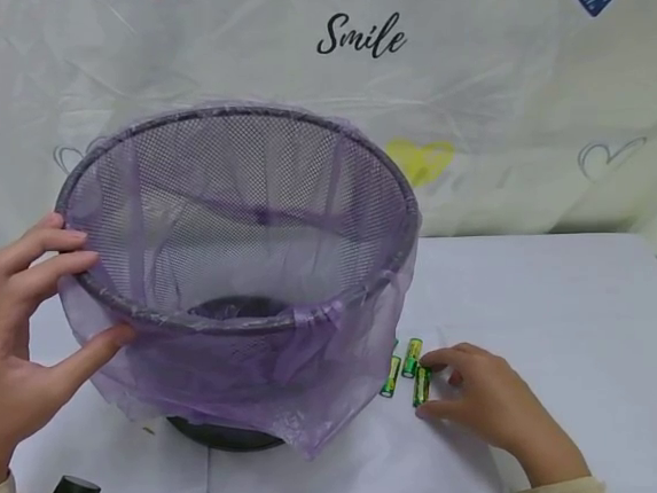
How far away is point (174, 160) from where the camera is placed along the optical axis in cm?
43.3

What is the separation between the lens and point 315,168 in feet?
1.477

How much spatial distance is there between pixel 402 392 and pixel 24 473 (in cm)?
36.9

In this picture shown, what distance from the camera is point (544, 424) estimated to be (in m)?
0.447

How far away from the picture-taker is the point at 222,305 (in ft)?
1.840

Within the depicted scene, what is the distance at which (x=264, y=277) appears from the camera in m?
0.539

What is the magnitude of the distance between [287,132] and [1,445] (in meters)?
0.313

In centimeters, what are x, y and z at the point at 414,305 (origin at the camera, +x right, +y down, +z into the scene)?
(9.9, 7.7, 63.8)

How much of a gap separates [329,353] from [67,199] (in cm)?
20.1

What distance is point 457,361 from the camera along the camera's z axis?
0.507 metres

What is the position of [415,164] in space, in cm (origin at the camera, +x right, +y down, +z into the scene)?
(10.1, -10.6, 65.6)

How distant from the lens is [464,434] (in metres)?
0.518

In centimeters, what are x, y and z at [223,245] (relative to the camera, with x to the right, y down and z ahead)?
(-10.4, -0.2, 52.8)

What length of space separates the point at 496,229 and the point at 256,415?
0.523m

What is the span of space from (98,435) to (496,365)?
374 mm

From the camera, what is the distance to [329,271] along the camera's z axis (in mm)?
475

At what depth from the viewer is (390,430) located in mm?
518
